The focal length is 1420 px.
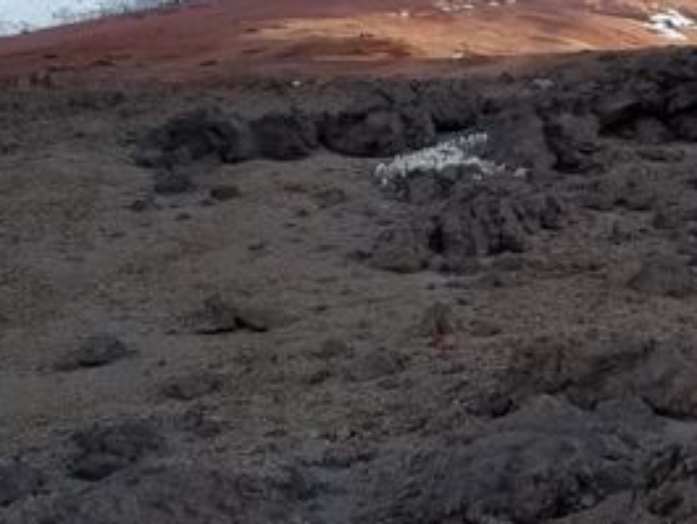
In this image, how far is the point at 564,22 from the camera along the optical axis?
2886cm

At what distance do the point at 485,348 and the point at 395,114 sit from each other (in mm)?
5928

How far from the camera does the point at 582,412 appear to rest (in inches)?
192

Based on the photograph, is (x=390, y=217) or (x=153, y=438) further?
(x=390, y=217)

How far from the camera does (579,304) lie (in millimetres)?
7151

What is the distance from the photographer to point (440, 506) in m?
4.32

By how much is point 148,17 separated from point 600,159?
23.0 m

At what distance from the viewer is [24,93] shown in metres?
15.6

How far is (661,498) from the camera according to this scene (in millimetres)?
3695

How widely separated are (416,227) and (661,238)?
1515mm

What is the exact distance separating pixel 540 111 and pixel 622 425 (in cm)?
721

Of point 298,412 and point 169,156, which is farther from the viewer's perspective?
point 169,156

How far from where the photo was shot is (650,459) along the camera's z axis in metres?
4.22

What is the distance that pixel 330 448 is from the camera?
5.21m

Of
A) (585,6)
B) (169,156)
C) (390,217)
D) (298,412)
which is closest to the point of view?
(298,412)

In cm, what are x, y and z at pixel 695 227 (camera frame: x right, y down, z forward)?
(215, -21, 867)

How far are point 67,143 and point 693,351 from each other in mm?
8060

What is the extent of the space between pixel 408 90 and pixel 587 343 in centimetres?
890

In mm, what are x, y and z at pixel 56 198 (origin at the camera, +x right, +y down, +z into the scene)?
(-2055, -460, 10636)

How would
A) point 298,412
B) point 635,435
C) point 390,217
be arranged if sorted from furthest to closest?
1. point 390,217
2. point 298,412
3. point 635,435

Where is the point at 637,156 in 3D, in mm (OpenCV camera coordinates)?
(2232, -812, 10858)

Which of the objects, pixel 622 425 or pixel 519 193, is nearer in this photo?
pixel 622 425

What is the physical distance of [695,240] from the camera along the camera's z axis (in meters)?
8.39
